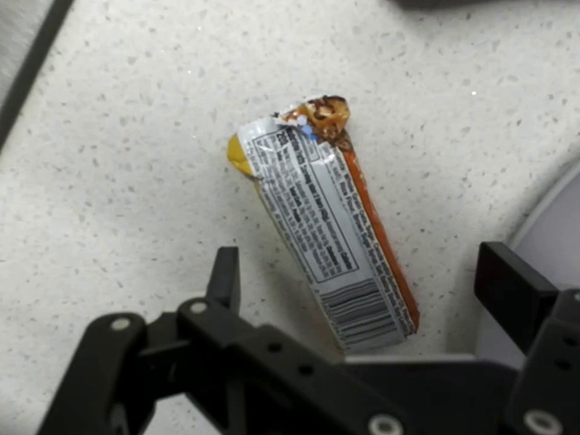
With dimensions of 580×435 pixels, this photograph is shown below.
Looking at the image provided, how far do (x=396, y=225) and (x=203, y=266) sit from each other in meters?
0.094

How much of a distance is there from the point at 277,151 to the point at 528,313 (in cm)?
10.0

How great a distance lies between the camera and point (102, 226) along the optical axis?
20.5 cm

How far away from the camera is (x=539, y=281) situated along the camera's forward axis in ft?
0.425

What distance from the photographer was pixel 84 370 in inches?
3.51

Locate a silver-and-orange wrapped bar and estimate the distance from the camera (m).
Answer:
[319,223], 0.176 m

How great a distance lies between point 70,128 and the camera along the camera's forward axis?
0.187 m

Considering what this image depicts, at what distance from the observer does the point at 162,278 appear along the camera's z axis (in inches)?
8.55

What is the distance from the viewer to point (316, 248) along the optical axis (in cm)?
18.1

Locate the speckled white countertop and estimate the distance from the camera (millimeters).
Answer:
[125, 182], 197 millimeters

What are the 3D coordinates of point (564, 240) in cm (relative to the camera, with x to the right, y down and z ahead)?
(12.4, 1.0, 20.4)

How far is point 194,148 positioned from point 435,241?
11.9 centimetres

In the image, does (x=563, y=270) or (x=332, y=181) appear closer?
(x=332, y=181)

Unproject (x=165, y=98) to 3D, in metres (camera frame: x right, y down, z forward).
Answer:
(-0.052, -0.050, 0.182)

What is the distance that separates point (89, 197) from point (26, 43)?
68 mm

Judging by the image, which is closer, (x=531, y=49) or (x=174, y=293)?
(x=531, y=49)

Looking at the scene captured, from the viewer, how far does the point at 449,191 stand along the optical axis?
0.656 ft

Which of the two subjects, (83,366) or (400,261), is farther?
(400,261)

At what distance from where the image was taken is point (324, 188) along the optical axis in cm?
17.0
